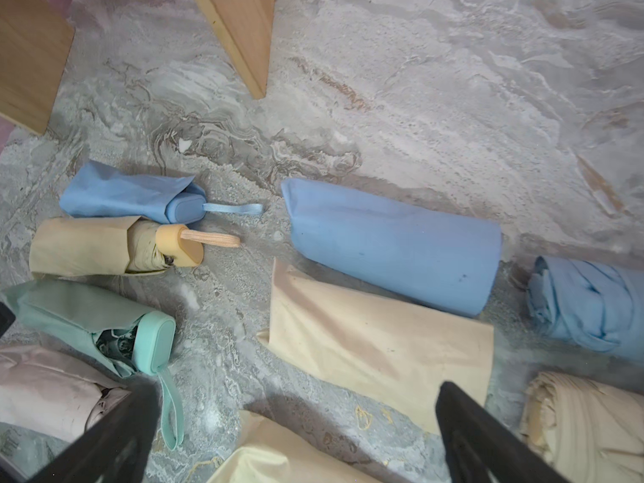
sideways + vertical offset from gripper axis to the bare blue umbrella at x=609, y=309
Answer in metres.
0.184m right; 0.020m down
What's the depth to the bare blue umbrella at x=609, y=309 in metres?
0.164m
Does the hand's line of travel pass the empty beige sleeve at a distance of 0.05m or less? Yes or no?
no
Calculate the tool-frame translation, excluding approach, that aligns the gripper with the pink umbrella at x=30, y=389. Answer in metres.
0.253m left; 0.156m down
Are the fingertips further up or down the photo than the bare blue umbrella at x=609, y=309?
down
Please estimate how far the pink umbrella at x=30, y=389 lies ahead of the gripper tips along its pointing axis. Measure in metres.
0.119m
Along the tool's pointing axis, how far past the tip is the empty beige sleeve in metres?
0.092m
